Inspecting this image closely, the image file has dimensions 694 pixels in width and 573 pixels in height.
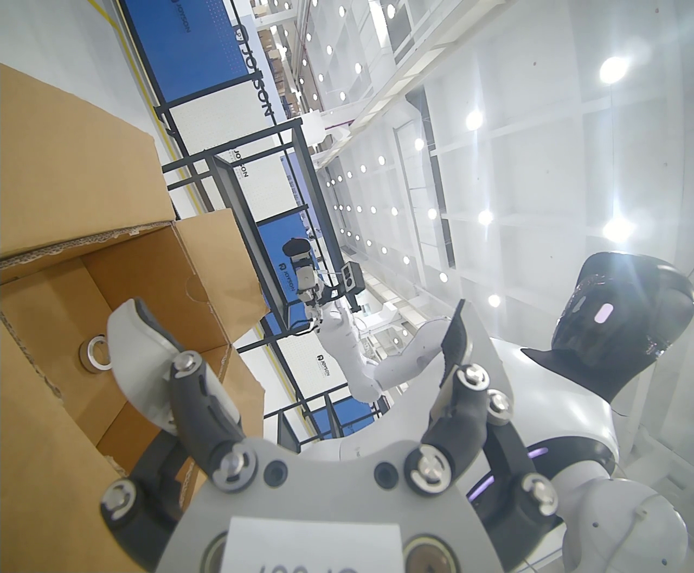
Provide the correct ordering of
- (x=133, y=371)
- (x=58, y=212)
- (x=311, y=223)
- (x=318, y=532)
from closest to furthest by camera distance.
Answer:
(x=318, y=532), (x=133, y=371), (x=58, y=212), (x=311, y=223)

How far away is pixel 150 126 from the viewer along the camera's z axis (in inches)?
88.38

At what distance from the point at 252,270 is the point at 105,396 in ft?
1.01

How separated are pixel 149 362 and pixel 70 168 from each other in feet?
0.70

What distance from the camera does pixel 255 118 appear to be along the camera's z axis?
261.5 centimetres

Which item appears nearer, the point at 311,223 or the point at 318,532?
the point at 318,532

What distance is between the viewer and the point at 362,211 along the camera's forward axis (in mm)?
7821

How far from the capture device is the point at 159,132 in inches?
93.78

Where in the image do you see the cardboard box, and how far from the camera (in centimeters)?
(125, 265), 39.4 centimeters

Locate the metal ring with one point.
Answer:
[88, 352]

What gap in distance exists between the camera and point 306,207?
297.5 centimetres

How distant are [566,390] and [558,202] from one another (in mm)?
4807

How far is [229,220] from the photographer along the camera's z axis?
1.580 feet

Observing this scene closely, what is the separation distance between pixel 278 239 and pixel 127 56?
215.9cm

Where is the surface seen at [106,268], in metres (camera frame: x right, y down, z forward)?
(-0.352, -0.035, 0.390)

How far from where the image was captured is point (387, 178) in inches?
265.99

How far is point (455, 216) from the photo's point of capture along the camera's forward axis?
5.42 m

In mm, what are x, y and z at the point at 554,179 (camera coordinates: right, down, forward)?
(3346, -1668, 3695)

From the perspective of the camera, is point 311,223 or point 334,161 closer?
point 311,223
